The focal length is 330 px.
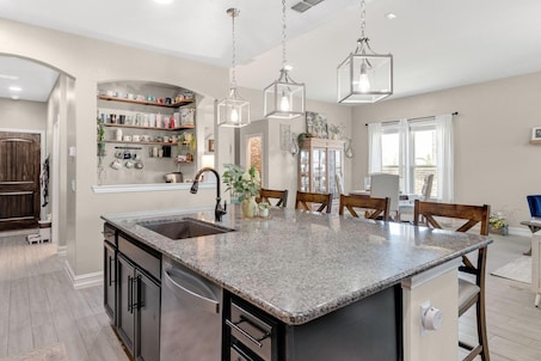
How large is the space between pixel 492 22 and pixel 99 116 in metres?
5.12

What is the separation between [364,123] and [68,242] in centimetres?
688

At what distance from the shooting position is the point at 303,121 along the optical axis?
7.63 metres

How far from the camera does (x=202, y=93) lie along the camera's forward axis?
451 cm

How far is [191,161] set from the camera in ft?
16.8

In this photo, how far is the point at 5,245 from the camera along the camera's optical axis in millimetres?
5574

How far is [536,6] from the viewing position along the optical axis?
3.34 meters

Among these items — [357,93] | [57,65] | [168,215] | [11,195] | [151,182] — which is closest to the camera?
[357,93]

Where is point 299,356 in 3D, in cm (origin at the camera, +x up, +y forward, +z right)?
(-52, 99, 9)

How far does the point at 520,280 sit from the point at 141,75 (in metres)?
4.99

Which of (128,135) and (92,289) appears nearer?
(92,289)

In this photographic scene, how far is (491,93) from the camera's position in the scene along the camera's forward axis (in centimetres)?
622

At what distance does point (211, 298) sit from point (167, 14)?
2.85 metres

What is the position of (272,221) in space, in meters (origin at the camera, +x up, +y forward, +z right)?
(-0.29, 2.36, 0.02)

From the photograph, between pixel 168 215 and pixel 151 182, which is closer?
pixel 168 215

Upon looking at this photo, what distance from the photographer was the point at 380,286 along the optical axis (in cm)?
113

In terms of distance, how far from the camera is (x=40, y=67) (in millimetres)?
4650

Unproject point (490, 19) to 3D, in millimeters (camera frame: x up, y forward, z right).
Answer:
(1793, 3630, 2449)

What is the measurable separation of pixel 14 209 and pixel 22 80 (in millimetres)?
2843

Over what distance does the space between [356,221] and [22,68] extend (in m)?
5.17

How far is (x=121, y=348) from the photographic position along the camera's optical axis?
242 cm

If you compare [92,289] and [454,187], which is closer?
[92,289]

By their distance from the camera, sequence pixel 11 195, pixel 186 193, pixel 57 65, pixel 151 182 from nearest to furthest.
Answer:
1. pixel 57 65
2. pixel 186 193
3. pixel 151 182
4. pixel 11 195
